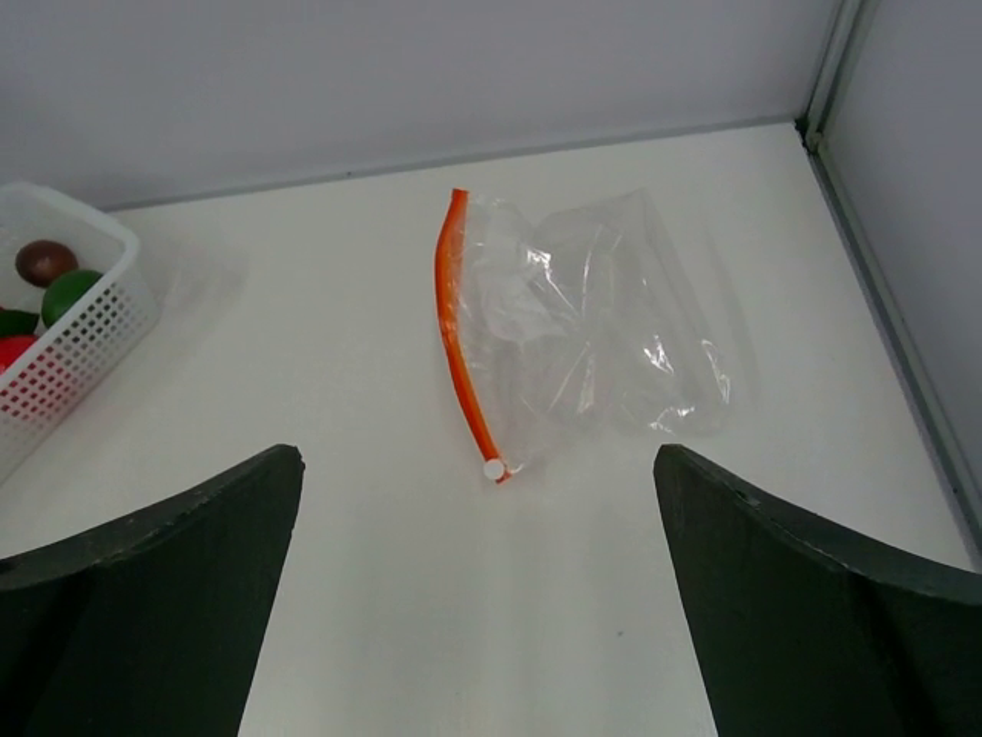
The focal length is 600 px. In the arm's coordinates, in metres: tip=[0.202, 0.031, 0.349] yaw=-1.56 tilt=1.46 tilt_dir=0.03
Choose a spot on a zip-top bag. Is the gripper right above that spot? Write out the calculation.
Zip-top bag: at (599, 330)
Going straight down, the gripper lands at: (560, 663)
Gap right in the image ≈ 0.055 m
Gap up in the image ≈ 0.285 m
Image right, in the arm's axes = (cos(yaw), sin(yaw)) = (cos(-1.56), sin(-1.56)) = (0.011, -1.000)
Image up, in the arm's axes = (-sin(yaw), cos(yaw)) = (1.000, 0.011)
Move = gap right * image right + gap up * image up = 0.055 * (0.011, -1.000) + 0.285 * (1.000, 0.011) = (0.286, -0.052) m
Target = tip + move = (0.202, 0.031) + (0.286, -0.052) = (0.488, -0.021) m
Length of the move = sqrt(0.286^2 + (-0.052)^2) = 0.291 m
Lined up (within 0.02 m)? 0.291 >= 0.02, so no
